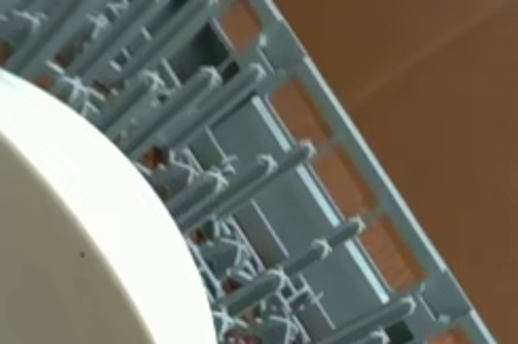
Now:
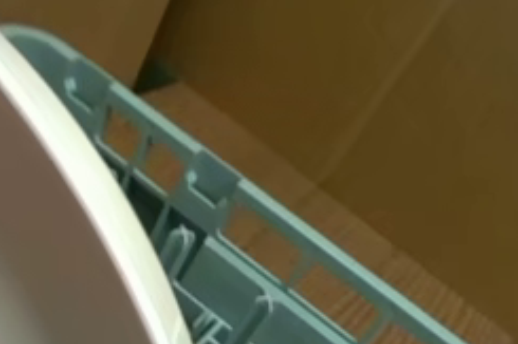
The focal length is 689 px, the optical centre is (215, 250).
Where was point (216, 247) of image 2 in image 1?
[260, 107]
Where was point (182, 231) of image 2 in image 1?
[237, 83]
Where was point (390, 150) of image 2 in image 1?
[394, 116]
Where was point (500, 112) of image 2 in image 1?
[498, 114]
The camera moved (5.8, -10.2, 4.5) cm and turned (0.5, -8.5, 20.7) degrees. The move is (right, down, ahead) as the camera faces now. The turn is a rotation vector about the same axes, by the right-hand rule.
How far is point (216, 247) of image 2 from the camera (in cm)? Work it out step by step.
Match in image 1: (260, 107)
Lens distortion: small
With the camera's turn undone = (260, 107) rotated by (-0.5, 8.5, -20.7) degrees = (308, 86)
Shift in y = 86 − 247 = -161 px
Pixels from centre = 86 − 250 = -164 px
Depth = (focal length × move down − pixels from centre × move ahead) ÷ shift = (689 × (-10.2) − (-164) × 4.5) ÷ (-161) = (-7027.8 − (-738)) ÷ (-161) = -6289.8 ÷ (-161) = 39.1 cm
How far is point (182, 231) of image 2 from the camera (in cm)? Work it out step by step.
Match in image 1: (237, 83)
Lens distortion: small
With the camera's turn undone = (237, 83) rotated by (-0.5, 8.5, -20.7) degrees = (278, 72)
Shift in y = 72 − 231 = -159 px
Pixels from centre = 72 − 250 = -178 px
Depth = (focal length × move down − pixels from centre × move ahead) ÷ shift = (689 × (-10.2) − (-178) × 4.5) ÷ (-159) = (-7027.8 − (-801)) ÷ (-159) = -6226.8 ÷ (-159) = 39.2 cm
